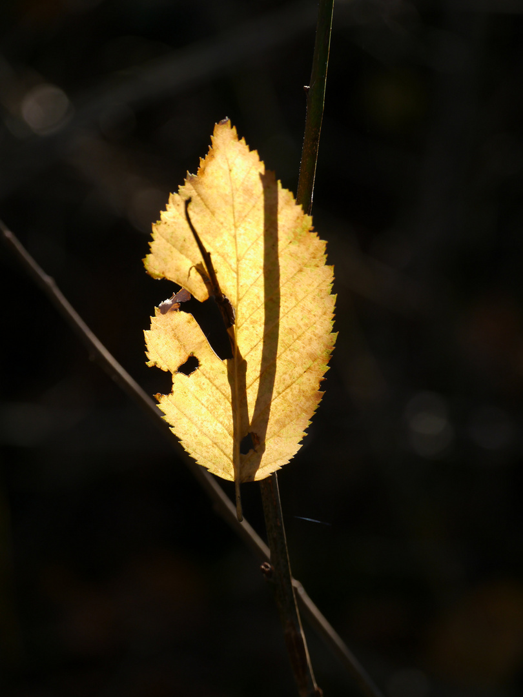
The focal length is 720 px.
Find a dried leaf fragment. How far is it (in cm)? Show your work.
Pixel: (261, 306)
Endpoints: (225, 120), (250, 479)
Size in the image = √((250 − 225)² + (479 − 120)²) = 360 px
Real size ≈ 6.8 cm
Distance from the camera = focal length × real size ÷ size in the image = 720 × 6.8 ÷ 360 = 13.6 cm
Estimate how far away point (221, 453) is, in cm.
14.3
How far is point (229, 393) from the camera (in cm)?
14.2
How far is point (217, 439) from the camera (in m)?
0.143
